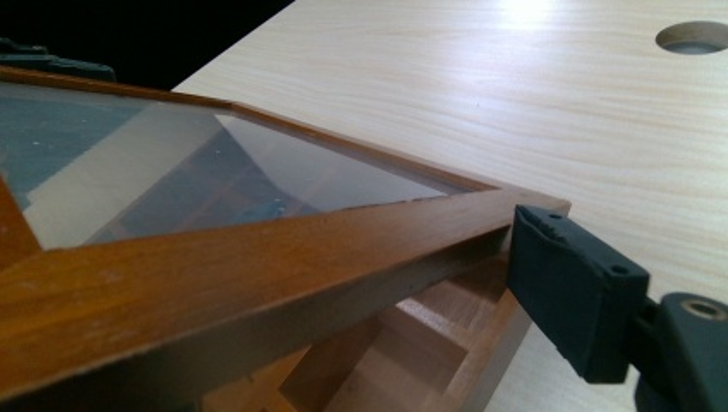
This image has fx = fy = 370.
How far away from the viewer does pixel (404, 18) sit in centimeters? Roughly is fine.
47 cm.
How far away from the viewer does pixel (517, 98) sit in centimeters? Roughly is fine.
31 cm.
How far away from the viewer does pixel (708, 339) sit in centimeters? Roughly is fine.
6 cm.
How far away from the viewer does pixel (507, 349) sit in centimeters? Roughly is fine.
16 cm.
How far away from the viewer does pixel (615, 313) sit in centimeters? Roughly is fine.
7 cm.
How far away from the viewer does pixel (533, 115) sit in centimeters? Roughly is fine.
29 cm.
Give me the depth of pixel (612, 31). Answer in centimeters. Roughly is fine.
33 cm.
